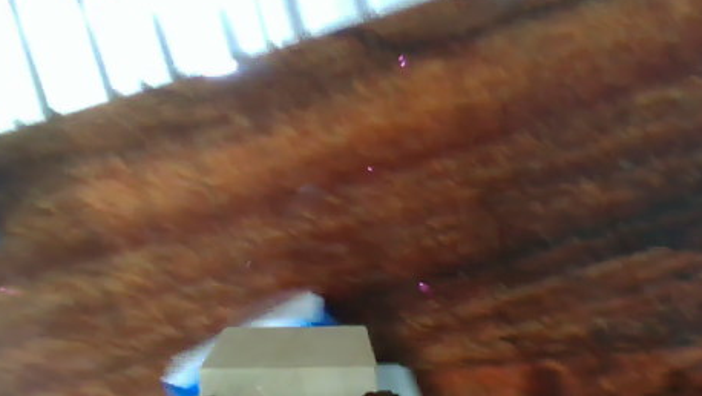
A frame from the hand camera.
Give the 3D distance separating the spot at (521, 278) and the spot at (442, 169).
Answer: Approx. 8.0 centimetres.
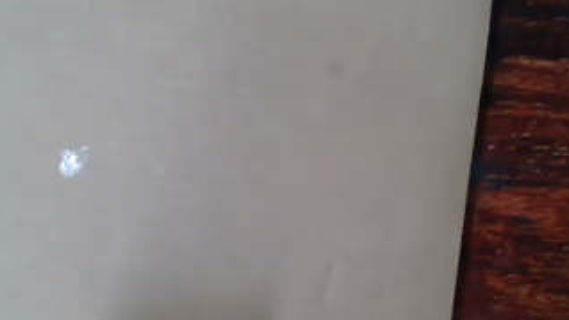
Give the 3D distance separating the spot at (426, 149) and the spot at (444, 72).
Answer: Approx. 3.5 centimetres.
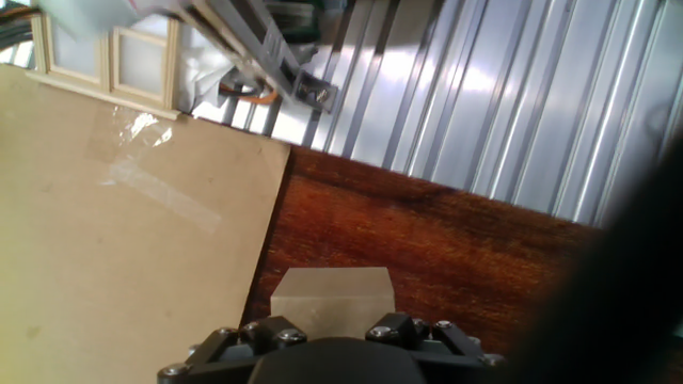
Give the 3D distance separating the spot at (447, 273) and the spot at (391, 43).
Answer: Approx. 22.4 centimetres.
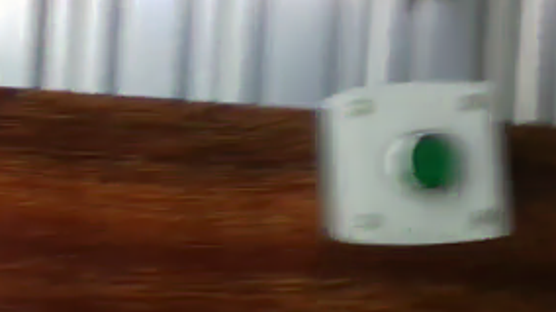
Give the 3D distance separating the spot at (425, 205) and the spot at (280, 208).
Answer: Approx. 9.2 centimetres.
